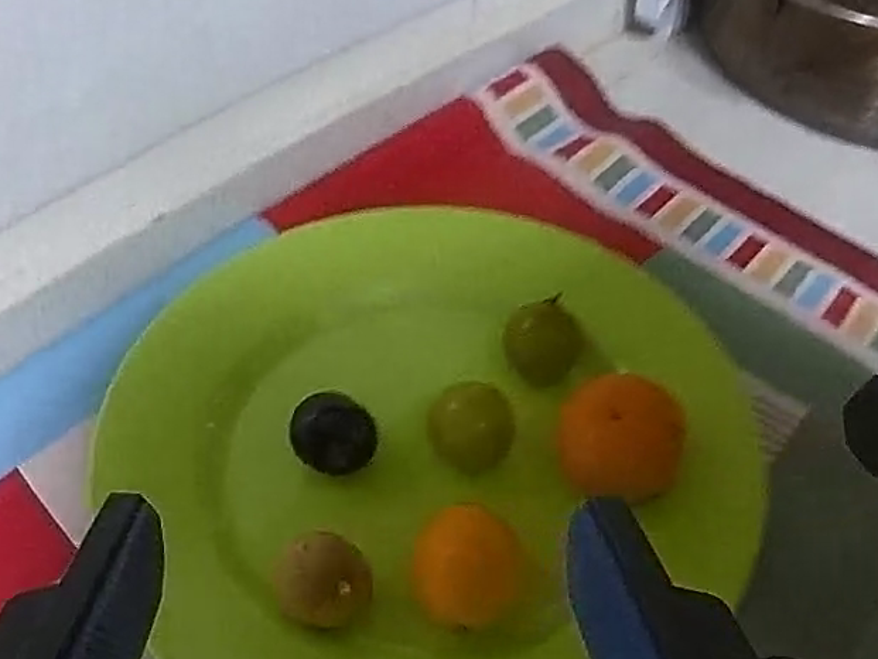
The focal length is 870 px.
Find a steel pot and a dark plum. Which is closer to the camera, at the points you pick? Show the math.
Steel pot: pixel (856, 38), depth ≈ 37.1 cm
Dark plum: pixel (332, 433), depth ≈ 26.5 cm
Depths: 26.5 < 37.1
Answer: dark plum
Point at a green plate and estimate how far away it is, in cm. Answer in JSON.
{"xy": [233, 321], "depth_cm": 31.5}
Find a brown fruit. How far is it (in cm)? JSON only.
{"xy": [324, 581], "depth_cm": 22.8}
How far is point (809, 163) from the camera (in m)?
0.404
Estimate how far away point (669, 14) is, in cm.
48.1
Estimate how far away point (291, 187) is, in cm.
35.9
